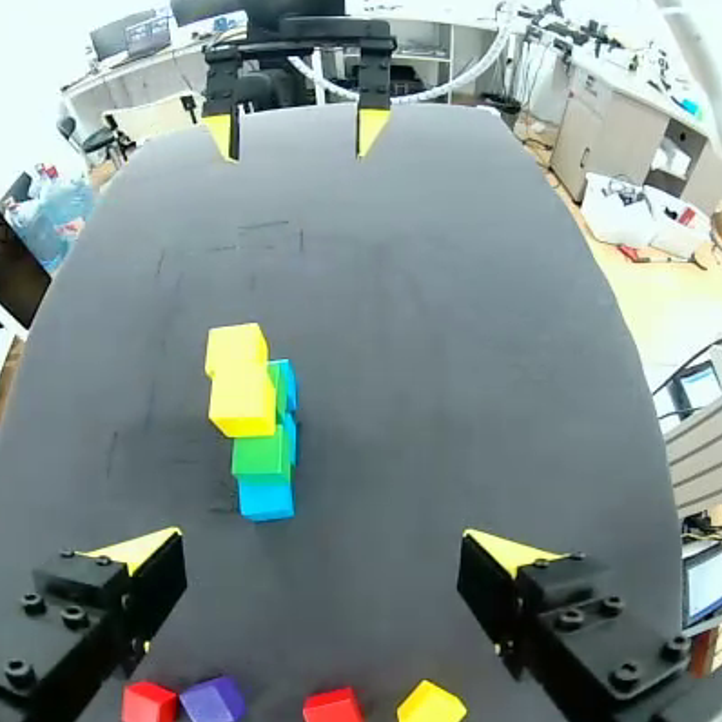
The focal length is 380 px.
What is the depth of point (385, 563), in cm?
23.8
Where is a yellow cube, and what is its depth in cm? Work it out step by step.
Location: (240, 343)
Edge pixels: (208, 354), (264, 339)
Size in pixels = √((264 − 208)² + (354 − 339)²) = 58 px
Actual size ≈ 3.4 cm
Distance from the camera = focal length × actual size / size in pixels = 380 × 3.4 / 58 = 22.3 cm
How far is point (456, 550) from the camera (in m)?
0.236
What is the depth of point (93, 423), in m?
0.305
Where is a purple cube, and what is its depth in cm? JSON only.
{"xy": [213, 704], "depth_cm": 17.6}
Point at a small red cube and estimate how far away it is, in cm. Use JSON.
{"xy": [332, 715], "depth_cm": 17.1}
